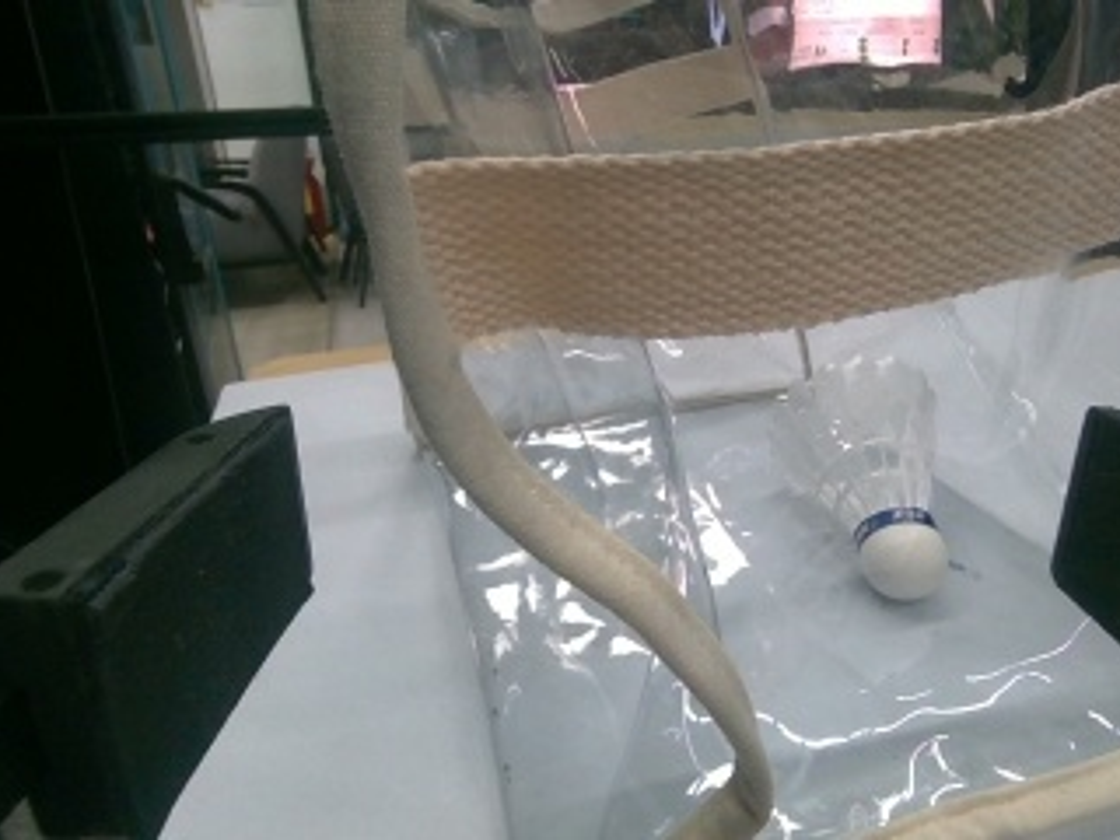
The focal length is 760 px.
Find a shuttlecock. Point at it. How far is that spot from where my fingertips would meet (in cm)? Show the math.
Where the fingertips would meet: at (666, 433), depth ≈ 11.2 cm
Shuttlecock: at (831, 432), depth ≈ 31.2 cm
Ahead = object depth − fingertip depth = 31.2 − 11.2 = 20.0 cm
Right of the fingertips ≈ 8.5 cm
Down from the fingertips ≈ 0.3 cm
Total distance = √(ahead² + right² + down²) = √(20.0² + 8.5² + 0.3²) = 21.7 cm
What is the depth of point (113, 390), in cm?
118.6
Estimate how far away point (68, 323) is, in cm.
112.4
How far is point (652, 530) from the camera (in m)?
0.280
